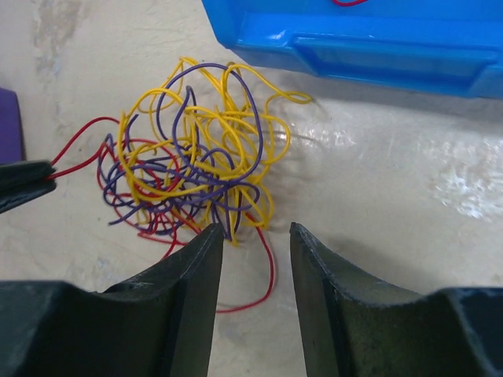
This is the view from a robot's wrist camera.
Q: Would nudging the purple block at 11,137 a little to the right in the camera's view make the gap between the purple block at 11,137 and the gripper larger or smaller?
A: Smaller
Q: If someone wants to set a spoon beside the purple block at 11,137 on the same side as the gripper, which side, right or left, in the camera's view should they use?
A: Right
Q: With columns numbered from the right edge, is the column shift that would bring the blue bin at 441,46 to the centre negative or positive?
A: Positive
